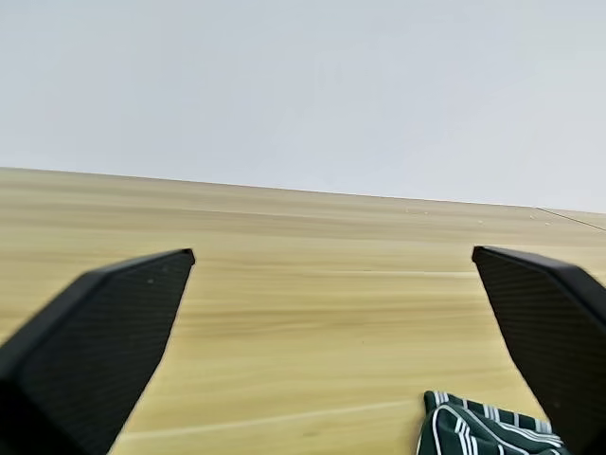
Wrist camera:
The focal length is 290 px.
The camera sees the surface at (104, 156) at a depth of 22.4 inches.
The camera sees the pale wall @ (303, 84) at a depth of 22.4 inches.
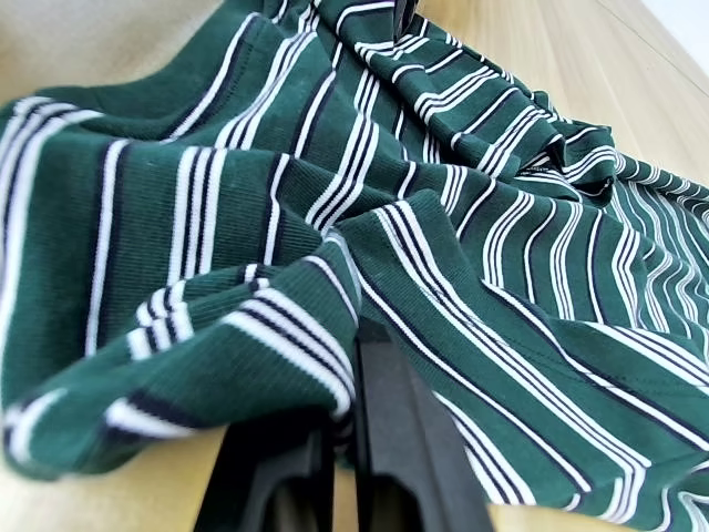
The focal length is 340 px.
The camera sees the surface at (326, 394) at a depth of 2.6 inches.
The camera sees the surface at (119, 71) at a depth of 4.6 inches.
